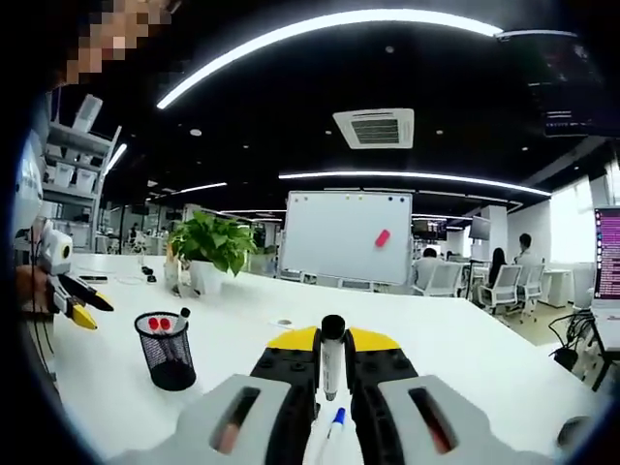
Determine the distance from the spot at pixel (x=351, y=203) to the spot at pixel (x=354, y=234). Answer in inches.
They're about 8.7 inches apart.
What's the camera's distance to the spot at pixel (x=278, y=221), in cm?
Looks like 469.2 centimeters.
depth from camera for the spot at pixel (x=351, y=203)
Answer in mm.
1419 millimeters from the camera.
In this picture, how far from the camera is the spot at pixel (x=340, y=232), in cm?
142.0 centimeters or so.
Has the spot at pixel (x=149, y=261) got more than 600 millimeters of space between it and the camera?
Yes
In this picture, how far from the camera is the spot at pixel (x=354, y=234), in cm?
Looks like 139.0 centimeters.
